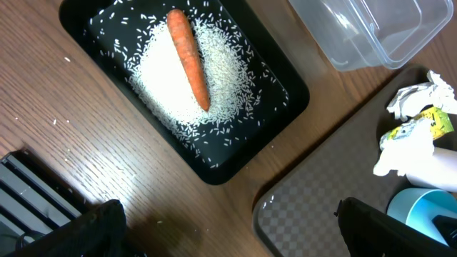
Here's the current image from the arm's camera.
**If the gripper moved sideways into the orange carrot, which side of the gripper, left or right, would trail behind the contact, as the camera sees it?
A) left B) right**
B

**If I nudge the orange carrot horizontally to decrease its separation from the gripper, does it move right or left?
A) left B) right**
B

